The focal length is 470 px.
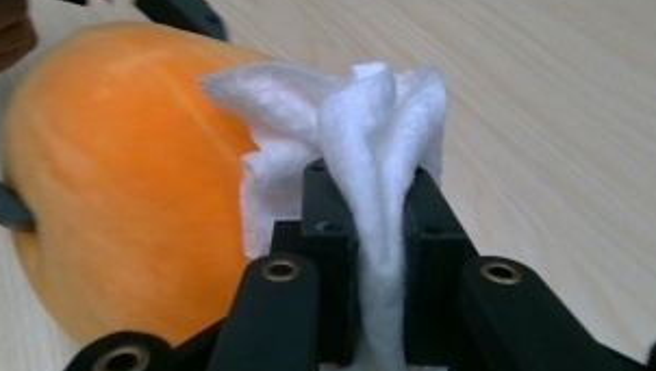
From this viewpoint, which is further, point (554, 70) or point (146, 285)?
point (554, 70)

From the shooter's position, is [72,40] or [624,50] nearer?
[72,40]

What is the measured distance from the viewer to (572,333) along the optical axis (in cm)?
5.7

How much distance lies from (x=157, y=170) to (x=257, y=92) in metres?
0.027

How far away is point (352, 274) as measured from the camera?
0.078m

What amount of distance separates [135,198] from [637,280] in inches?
8.14

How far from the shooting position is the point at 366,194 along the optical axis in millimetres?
86

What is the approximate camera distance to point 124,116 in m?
0.099

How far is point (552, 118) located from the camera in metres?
0.263

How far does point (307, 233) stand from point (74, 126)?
0.077m

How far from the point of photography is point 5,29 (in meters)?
0.179

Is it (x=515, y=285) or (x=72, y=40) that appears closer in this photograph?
(x=515, y=285)

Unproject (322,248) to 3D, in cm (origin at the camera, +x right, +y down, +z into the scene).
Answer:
(-0.1, 1.0, 7.4)

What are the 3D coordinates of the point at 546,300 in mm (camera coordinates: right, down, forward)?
(28, 15, 63)

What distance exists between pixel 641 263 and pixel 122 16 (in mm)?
331

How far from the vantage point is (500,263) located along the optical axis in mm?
71

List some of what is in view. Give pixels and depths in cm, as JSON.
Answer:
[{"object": "crumpled white wipe", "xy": [366, 133], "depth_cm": 9.2}]

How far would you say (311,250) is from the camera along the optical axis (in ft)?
0.244
